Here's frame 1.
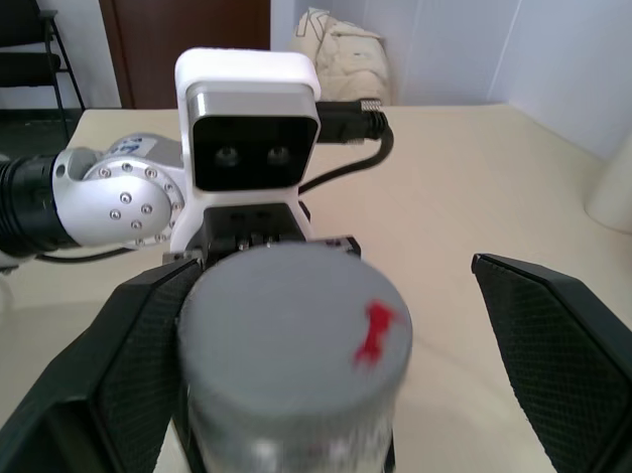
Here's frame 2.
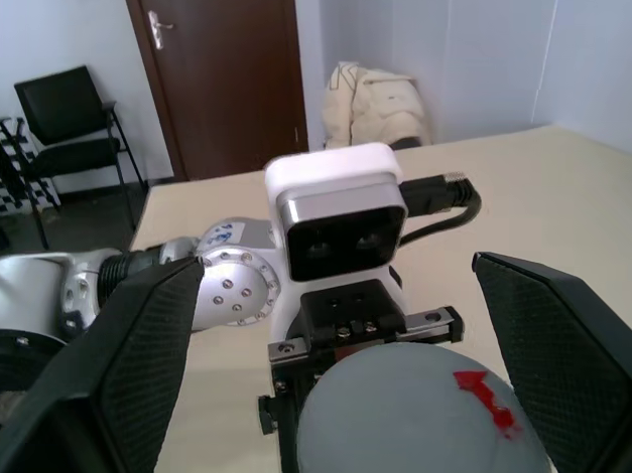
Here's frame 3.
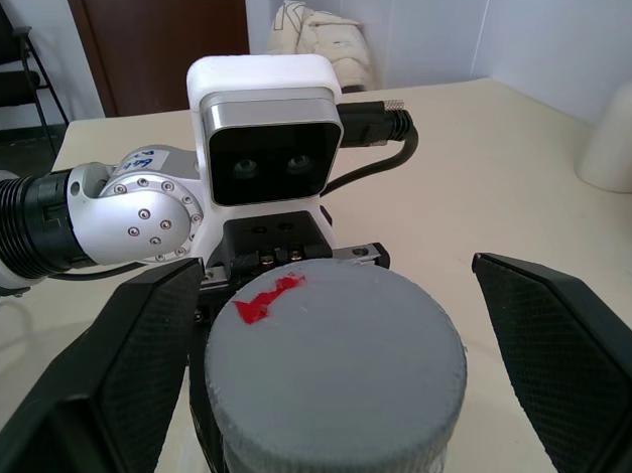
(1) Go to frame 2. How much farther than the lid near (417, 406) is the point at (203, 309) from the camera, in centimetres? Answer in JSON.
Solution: {"value_cm": 14.4}
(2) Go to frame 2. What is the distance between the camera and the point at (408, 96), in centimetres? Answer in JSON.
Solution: {"value_cm": 120.9}
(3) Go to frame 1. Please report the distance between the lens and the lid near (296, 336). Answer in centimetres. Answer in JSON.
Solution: {"value_cm": 7.6}
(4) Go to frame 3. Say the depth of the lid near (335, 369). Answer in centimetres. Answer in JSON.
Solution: {"value_cm": 6.8}
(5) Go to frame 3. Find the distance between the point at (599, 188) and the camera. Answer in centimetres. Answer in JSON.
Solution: {"value_cm": 48.9}
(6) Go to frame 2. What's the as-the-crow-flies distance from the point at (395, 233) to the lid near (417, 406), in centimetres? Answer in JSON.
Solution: {"value_cm": 7.8}
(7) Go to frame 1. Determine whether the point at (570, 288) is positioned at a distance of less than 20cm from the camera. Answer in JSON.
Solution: {"value": true}
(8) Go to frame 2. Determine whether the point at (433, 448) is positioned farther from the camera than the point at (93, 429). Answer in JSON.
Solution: {"value": true}
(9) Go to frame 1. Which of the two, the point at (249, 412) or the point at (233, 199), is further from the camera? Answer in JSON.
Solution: {"value": "point at (233, 199)"}
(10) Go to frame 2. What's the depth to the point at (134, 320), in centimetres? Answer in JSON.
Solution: {"value_cm": 6.5}
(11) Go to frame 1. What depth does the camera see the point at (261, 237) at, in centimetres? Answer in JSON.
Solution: {"value_cm": 14.7}
